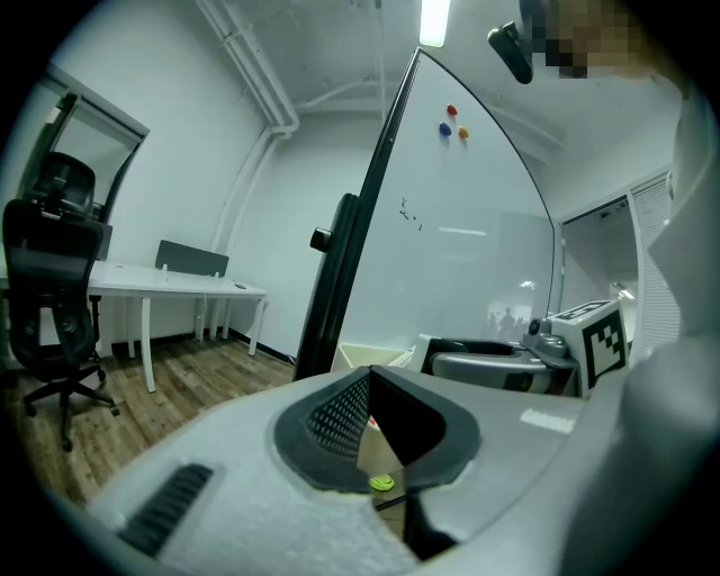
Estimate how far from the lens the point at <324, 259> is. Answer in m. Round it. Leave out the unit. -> 0.2
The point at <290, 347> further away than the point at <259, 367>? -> Yes.
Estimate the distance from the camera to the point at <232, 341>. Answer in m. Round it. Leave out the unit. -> 1.8
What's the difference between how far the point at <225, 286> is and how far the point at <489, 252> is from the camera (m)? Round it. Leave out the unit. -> 1.0
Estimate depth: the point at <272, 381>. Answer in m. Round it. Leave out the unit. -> 1.4
